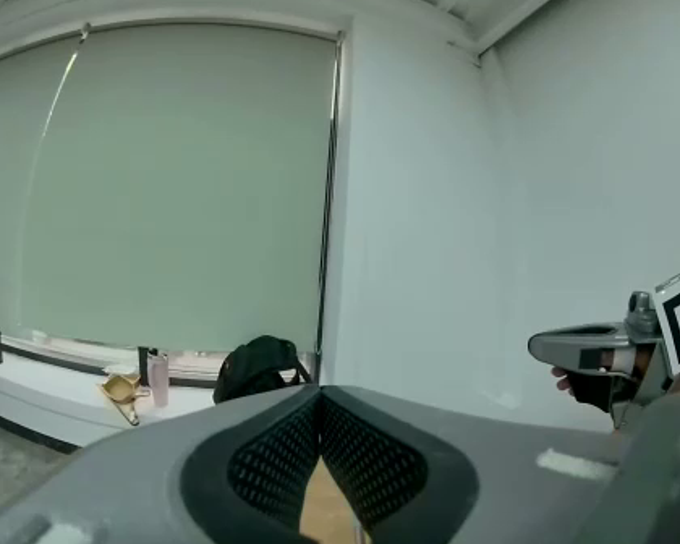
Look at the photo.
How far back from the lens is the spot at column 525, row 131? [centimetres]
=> Around 118 cm.
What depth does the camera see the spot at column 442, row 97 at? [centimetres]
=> Around 123 cm.
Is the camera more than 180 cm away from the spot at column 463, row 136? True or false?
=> False.
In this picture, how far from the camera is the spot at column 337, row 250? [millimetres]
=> Around 1107 mm.
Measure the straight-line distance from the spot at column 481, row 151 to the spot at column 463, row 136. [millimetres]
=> Around 154 mm.
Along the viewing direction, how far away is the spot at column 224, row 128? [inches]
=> Around 41 in.
